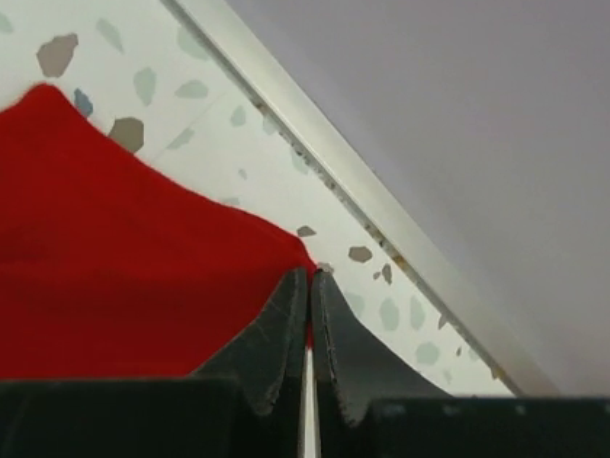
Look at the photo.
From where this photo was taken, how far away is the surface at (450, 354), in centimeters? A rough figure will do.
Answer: 31 cm
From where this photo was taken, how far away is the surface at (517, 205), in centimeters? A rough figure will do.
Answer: 27 cm
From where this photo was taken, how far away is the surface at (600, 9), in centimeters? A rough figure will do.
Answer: 18 cm
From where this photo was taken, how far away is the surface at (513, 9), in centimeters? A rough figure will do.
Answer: 20 cm
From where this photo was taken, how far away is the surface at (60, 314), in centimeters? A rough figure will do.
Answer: 21 cm
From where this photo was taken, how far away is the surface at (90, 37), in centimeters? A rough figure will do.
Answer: 23 cm
